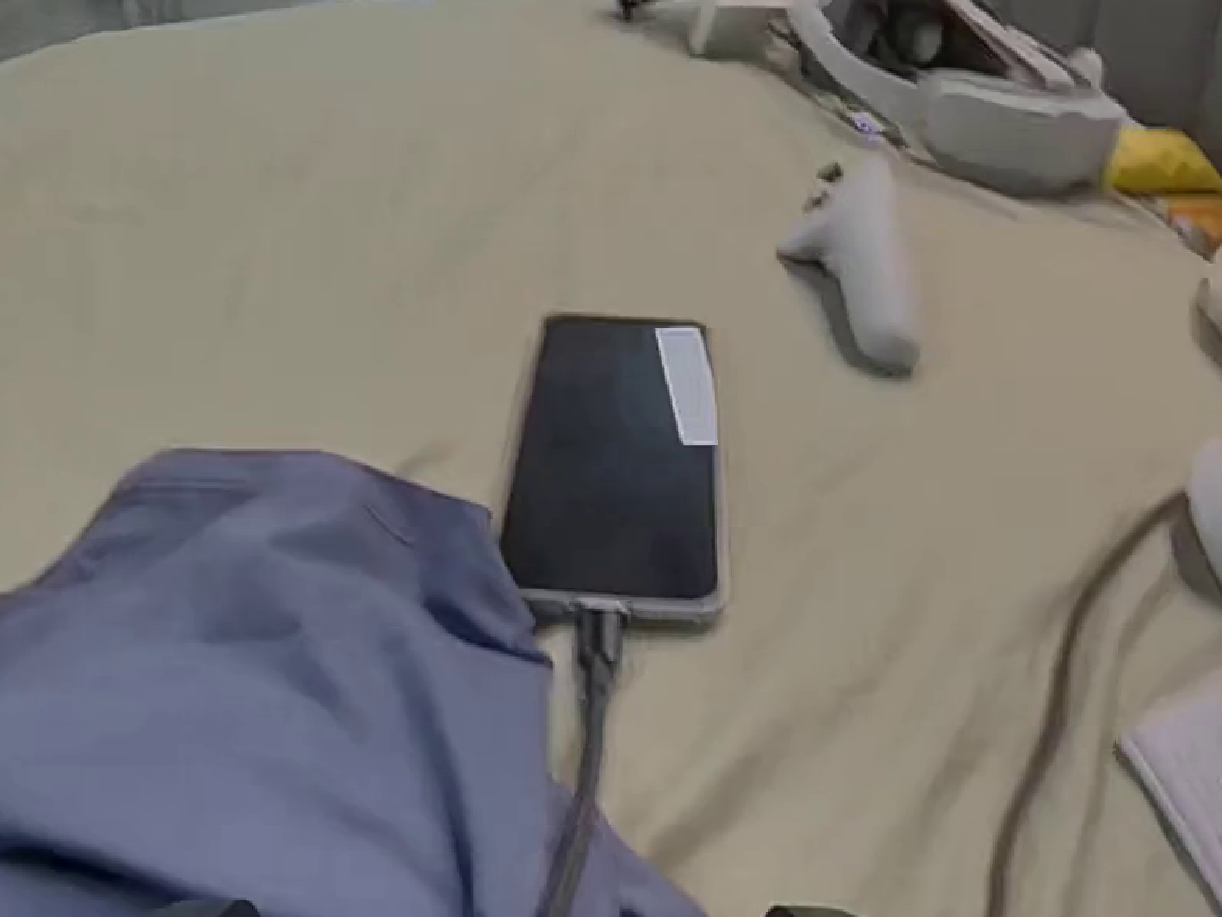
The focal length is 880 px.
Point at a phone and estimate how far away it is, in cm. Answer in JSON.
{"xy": [607, 523], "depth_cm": 27.4}
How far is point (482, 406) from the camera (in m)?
0.319
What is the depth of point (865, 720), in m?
0.224
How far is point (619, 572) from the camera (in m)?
0.259
